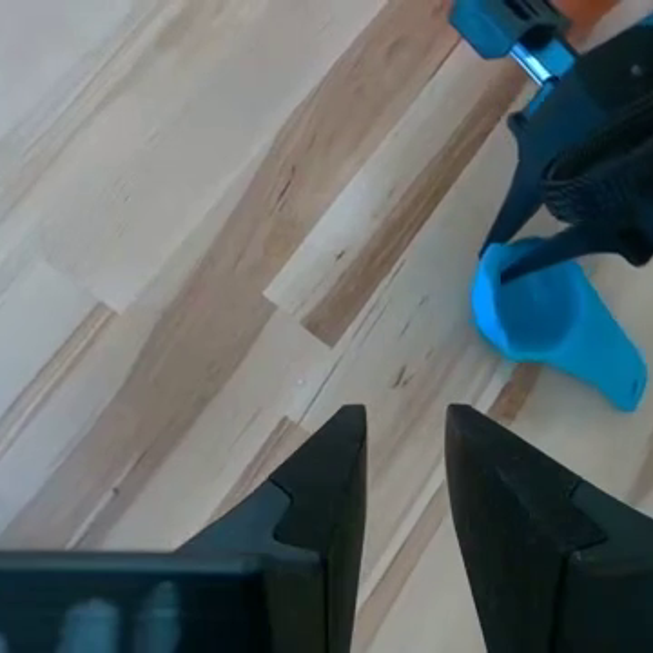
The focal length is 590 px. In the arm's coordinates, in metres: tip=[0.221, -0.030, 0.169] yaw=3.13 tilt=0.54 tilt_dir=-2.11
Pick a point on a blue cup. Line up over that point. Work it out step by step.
Blue cup: at (543, 316)
Going straight down, the gripper lands at: (274, 410)
Gap right in the picture ~ 0.133 m
Gap up in the picture ~ 0.048 m
Picture right, in the arm's axes = (cos(yaw), sin(yaw)) = (cos(3.13), sin(3.13)) = (-1.000, 0.012)
Picture up, in the arm's axes = (-sin(yaw), cos(yaw)) = (-0.012, -1.000)
Move = gap right * picture right + gap up * picture up = 0.133 * (-1.000, 0.012) + 0.048 * (-0.012, -1.000) = (-0.134, -0.046) m
New position = tip + move = (0.221, -0.030) + (-0.134, -0.046) = (0.087, -0.076) m
Length of the move = sqrt((-0.134)**2 + (-0.046)**2) = 0.142 m
Lined up before the move (within 0.02 m)? 0.142 >= 0.02, so no
